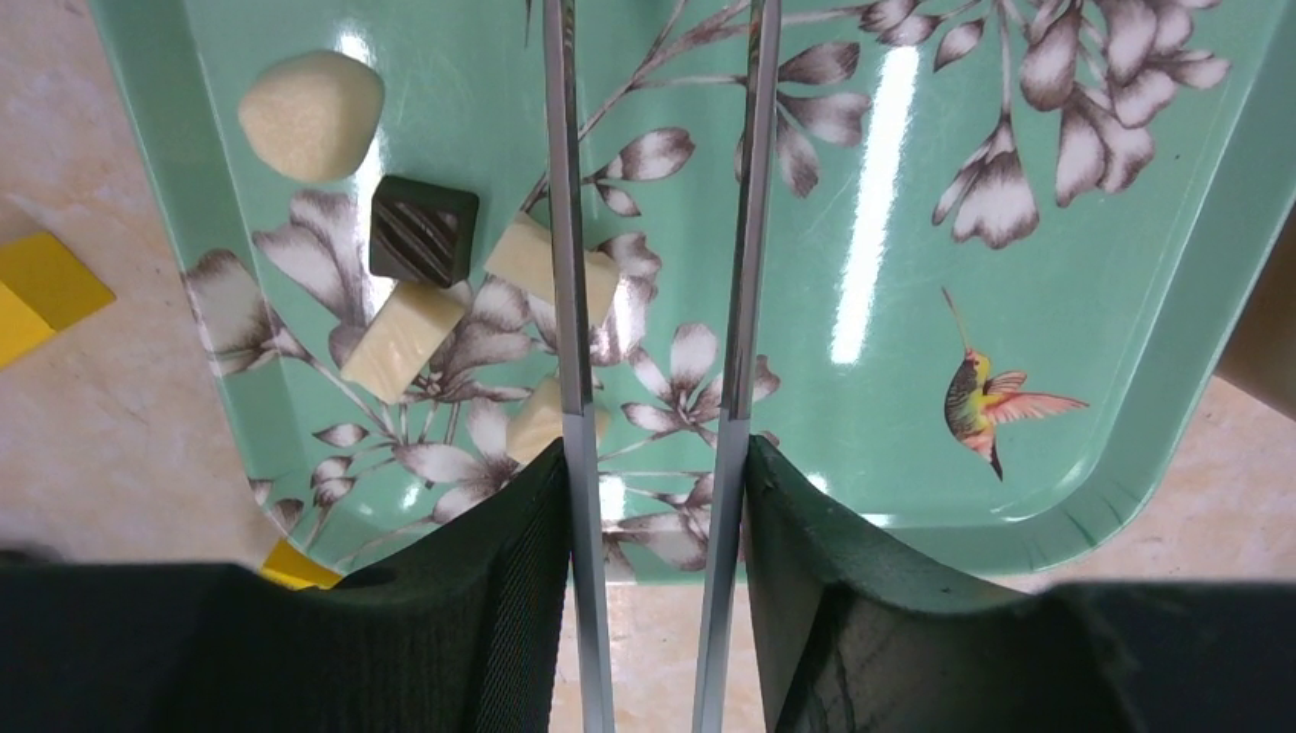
Operator: Of the dark square at pixel (425,214) and the green tray at pixel (1087,232), which has the smaller depth?
Robot: The dark square.
Operator: check: width of the dark square at pixel (425,214) < 10 millimeters?
Robot: No.
Operator: The green tray at pixel (1087,232) and the dark square at pixel (425,214): distance? Roughly is fine.
Robot: 194 millimeters.
